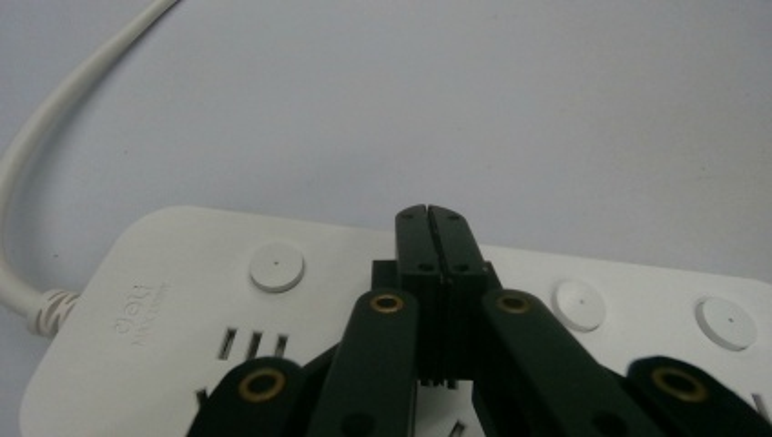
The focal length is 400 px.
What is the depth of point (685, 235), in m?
0.170
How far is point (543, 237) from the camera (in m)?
0.163
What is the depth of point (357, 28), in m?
0.246
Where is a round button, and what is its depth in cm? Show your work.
Position in the image: (277, 266)
Endpoints: (250, 267), (303, 267)
Apparent size = 303 - 250 = 53 px
True size ≈ 1.4 cm
Depth = focal length * true size / apparent size = 400 * 1.4 / 53 = 10.6 cm
